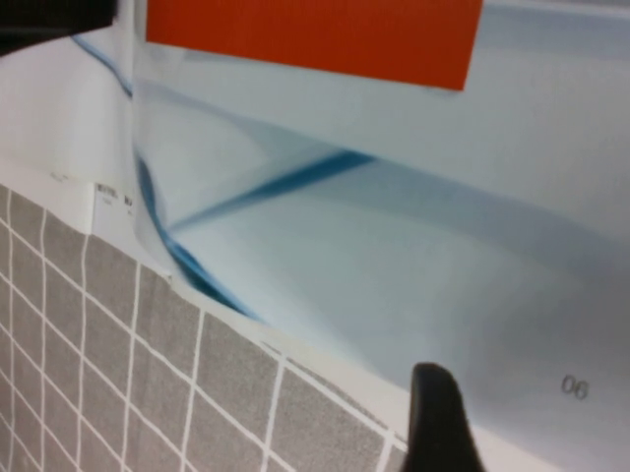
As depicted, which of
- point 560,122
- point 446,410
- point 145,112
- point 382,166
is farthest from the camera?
point 145,112

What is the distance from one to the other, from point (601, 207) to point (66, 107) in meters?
0.241

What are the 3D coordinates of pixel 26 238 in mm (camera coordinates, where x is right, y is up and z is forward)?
(-169, 7, 353)

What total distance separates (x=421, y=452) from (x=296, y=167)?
11.3 cm

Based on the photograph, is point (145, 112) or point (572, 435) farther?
point (145, 112)

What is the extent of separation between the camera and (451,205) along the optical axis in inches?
5.90

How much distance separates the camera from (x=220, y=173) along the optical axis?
209mm

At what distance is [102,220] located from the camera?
0.284 metres

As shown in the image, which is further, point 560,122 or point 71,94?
point 71,94

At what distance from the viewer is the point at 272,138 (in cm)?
18.8

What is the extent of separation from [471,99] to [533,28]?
0.020 m

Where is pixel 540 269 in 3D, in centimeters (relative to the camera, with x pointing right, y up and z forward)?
(5.2, -0.5, 13.8)

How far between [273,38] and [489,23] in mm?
69

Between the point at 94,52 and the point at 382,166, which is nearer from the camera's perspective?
the point at 382,166

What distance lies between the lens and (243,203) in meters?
0.203

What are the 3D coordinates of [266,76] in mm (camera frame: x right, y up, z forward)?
(-15, 54, 186)

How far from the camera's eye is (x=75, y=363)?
0.334 metres

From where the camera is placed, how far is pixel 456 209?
14.9cm

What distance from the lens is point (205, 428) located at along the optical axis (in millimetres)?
253

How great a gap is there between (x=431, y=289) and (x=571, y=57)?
64mm

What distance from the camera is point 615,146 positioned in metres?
0.123

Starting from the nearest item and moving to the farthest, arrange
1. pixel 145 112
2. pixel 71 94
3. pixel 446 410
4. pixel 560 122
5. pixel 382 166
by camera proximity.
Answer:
pixel 446 410 → pixel 560 122 → pixel 382 166 → pixel 145 112 → pixel 71 94

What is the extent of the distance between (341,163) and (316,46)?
0.034 meters
